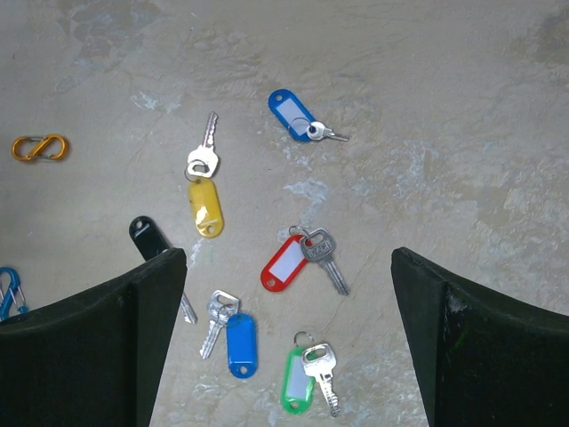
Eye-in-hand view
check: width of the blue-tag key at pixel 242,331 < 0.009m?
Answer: No
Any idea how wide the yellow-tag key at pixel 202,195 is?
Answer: roughly 0.02m
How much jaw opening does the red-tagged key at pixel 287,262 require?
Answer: Maybe 0.02m.
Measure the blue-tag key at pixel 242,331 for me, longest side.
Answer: 0.05m or so.
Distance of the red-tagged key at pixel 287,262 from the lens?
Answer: The camera is 0.26m from the red-tagged key at pixel 287,262.
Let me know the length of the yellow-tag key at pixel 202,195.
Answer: I'd guess 0.05m.
